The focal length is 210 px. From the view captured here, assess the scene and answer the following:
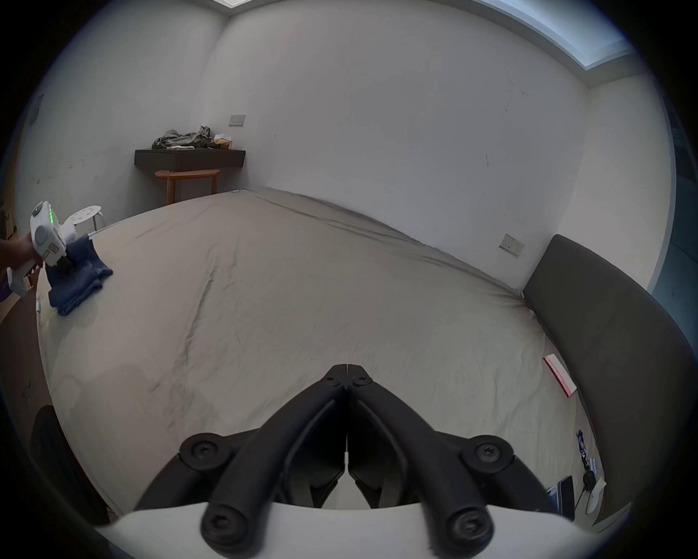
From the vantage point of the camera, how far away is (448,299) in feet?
2.256

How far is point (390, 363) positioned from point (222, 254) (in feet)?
1.706

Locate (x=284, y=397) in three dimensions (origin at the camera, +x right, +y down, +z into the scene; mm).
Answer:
(-96, 176, 267)

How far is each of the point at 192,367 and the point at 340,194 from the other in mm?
1234

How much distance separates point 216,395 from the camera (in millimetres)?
228

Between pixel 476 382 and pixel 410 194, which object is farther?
pixel 410 194

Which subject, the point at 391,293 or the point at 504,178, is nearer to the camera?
the point at 391,293

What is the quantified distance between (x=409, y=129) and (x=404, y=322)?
1104 millimetres

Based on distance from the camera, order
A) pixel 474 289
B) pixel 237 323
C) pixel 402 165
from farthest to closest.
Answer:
pixel 402 165 > pixel 474 289 > pixel 237 323

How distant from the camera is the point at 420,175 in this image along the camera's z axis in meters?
1.067

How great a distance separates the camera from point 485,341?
0.533 metres

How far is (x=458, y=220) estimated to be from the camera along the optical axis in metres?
1.110

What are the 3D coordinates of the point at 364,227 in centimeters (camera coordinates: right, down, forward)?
(8.0, -28.3, 108.4)

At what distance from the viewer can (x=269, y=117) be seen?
111.1 centimetres

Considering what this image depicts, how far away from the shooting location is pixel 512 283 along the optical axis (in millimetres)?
1143

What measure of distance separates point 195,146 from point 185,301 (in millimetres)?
1534

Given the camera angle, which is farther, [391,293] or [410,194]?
[410,194]

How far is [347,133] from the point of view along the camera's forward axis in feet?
3.487

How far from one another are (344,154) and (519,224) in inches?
47.08

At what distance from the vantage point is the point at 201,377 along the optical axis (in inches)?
9.39

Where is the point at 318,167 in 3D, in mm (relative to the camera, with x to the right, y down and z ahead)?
(-202, -734, 1209)

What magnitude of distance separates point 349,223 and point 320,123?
725 millimetres

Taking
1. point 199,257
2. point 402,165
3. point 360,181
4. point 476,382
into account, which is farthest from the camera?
point 360,181
